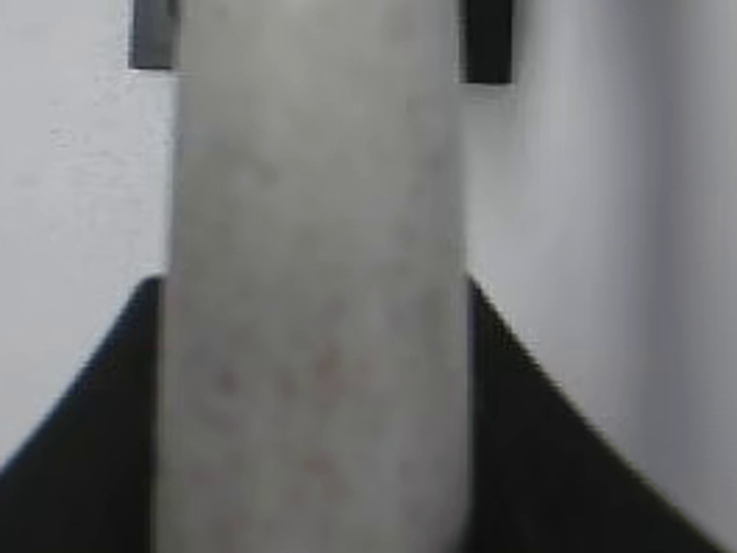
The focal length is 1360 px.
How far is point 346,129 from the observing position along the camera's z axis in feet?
0.278

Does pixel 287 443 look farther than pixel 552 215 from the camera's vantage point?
No

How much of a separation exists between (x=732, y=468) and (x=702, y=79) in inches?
3.07

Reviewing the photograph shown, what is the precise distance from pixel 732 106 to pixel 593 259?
1.64 inches

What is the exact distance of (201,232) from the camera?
0.088 metres

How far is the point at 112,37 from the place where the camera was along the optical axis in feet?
0.917

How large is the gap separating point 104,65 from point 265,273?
0.205m

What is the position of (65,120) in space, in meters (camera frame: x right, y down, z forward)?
(-0.063, -0.032, 0.282)

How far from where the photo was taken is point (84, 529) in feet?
0.273

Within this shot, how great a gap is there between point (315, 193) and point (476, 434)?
0.021m

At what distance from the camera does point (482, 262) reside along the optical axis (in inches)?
11.07

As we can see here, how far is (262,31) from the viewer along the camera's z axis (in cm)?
8.5

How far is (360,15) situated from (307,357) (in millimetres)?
22

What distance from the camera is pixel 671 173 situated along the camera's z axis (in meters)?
0.278

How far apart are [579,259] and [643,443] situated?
39 mm

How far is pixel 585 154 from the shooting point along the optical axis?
278mm

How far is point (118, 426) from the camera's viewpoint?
0.096 meters

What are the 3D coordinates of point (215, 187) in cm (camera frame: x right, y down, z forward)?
(-1.0, -0.6, 8.7)

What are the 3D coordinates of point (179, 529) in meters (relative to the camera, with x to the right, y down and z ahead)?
(-0.012, 0.016, 0.089)

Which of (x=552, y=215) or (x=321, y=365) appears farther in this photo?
(x=552, y=215)
